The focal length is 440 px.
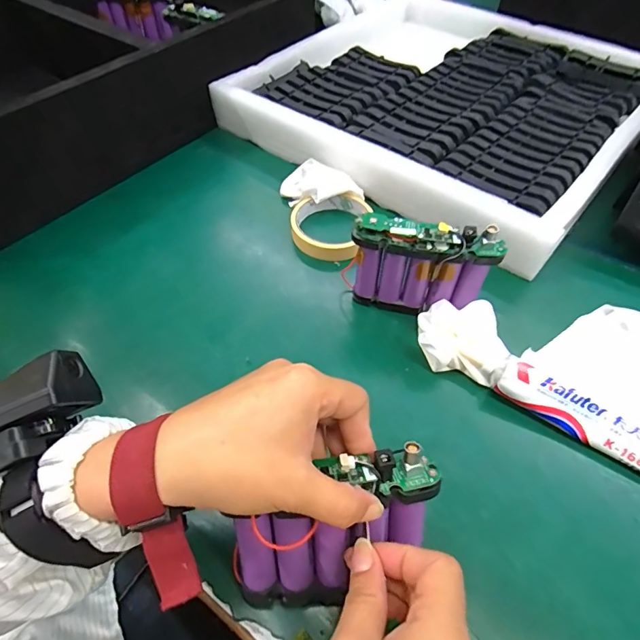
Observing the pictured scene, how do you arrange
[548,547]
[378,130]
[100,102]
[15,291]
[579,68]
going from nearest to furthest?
[548,547] → [15,291] → [100,102] → [378,130] → [579,68]

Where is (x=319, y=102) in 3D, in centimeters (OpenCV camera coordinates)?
(0.0, -27.6, 55.7)

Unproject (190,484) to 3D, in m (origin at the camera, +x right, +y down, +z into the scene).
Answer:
(-0.055, 0.070, 0.186)

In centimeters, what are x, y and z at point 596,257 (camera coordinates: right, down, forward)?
(28.3, -6.4, 44.8)

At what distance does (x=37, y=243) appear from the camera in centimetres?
46.2

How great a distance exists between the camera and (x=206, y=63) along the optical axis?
54.1 centimetres

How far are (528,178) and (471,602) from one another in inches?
15.43

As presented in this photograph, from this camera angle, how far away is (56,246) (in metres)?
0.458

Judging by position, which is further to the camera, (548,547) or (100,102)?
(100,102)

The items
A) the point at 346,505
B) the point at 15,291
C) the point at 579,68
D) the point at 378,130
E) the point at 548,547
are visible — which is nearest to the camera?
the point at 346,505

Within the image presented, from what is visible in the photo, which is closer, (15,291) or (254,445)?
(254,445)

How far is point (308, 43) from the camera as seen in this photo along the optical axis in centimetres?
64.7

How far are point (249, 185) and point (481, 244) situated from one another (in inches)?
11.62

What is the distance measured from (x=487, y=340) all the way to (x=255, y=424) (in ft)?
0.754

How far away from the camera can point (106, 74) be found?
45.2cm

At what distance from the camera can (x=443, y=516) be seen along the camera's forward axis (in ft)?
0.970

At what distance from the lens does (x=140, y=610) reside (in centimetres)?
41.6

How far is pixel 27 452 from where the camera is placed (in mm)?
199

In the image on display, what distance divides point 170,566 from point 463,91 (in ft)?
1.997

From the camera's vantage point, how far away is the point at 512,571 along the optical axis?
0.273 meters

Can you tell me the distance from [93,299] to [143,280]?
1.90 inches

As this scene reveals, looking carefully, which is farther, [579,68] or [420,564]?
[579,68]

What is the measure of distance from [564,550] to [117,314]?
1.333ft
